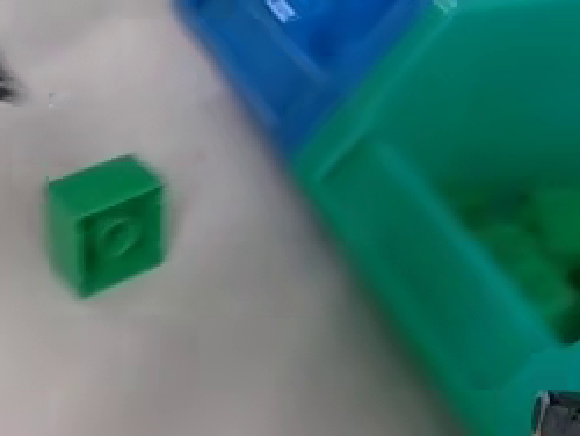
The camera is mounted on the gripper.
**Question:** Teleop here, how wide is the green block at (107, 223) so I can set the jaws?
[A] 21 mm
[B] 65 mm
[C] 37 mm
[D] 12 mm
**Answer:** C

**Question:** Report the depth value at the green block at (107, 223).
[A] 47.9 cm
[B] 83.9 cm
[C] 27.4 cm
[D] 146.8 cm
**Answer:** C

